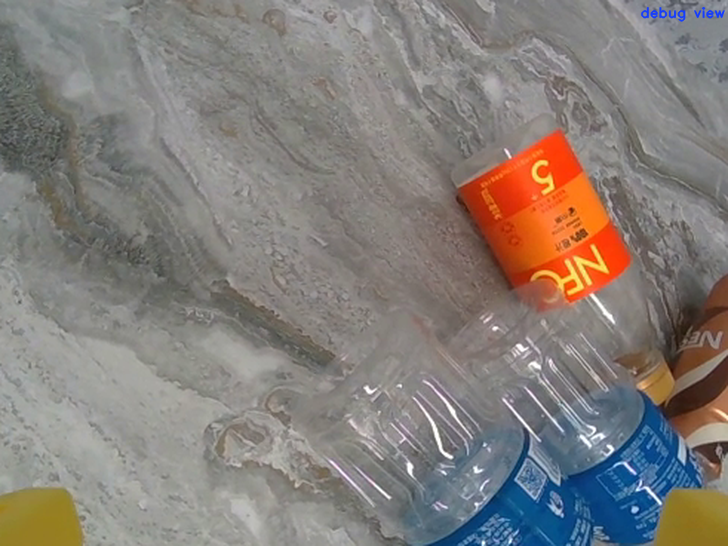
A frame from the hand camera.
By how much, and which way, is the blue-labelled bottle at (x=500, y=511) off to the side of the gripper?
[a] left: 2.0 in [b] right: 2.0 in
b
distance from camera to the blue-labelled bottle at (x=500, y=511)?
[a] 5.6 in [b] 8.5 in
b
